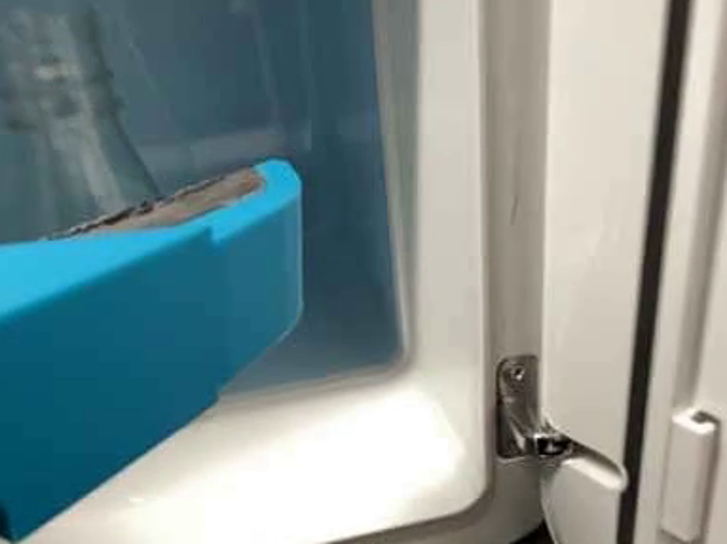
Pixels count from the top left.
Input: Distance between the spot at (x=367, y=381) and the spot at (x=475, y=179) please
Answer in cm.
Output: roughly 10.9 centimetres
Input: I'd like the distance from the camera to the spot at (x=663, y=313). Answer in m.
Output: Its depth is about 0.161 metres.
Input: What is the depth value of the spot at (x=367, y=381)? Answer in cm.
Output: Looks like 27.9 centimetres.
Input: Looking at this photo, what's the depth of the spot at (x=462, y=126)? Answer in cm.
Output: Somewhere near 19.3 centimetres.
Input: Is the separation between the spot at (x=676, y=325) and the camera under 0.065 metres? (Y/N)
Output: N
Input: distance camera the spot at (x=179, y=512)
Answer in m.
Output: The depth is 0.234 metres.
